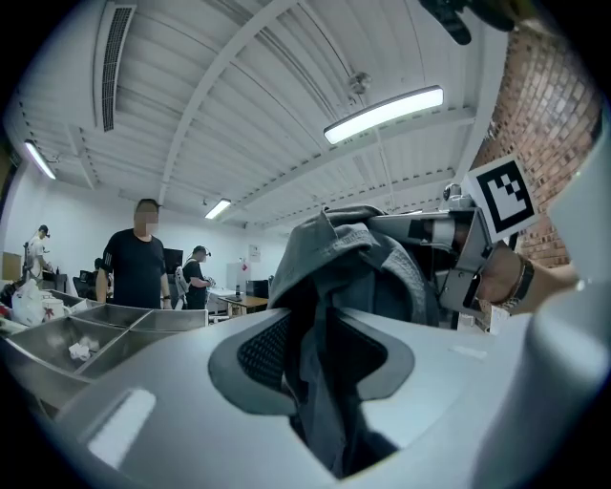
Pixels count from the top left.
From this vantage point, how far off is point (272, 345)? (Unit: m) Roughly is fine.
0.07

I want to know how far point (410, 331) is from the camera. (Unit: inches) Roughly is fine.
2

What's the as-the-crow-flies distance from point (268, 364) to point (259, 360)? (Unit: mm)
12

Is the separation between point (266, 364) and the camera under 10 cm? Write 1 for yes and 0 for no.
1

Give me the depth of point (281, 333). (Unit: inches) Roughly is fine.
3

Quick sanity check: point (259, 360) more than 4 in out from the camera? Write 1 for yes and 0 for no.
0

